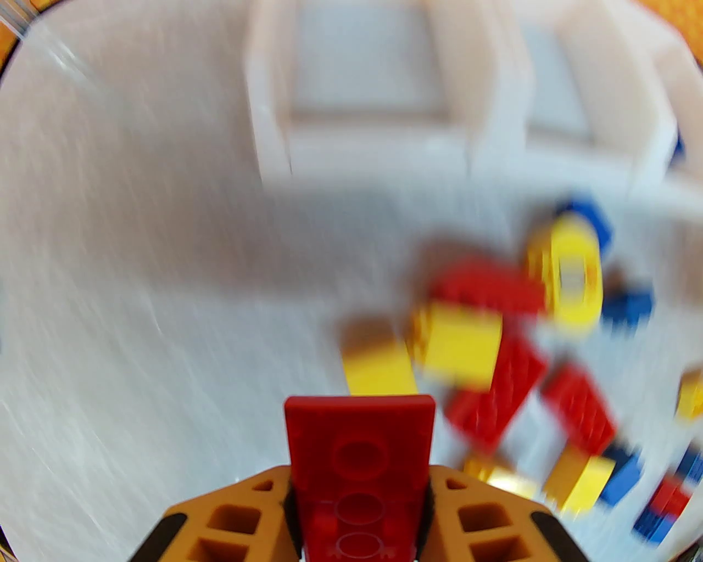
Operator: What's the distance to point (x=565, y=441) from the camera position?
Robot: 8.2 in
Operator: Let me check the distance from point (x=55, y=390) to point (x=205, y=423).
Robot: 5.2 in
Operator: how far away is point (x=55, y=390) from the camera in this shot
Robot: 7.7 in
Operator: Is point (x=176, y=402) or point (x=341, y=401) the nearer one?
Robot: point (x=341, y=401)
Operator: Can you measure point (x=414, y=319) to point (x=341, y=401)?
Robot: 5.5 in
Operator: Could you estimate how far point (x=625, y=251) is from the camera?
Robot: 8.3 in
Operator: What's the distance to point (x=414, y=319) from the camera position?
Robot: 8.0 in
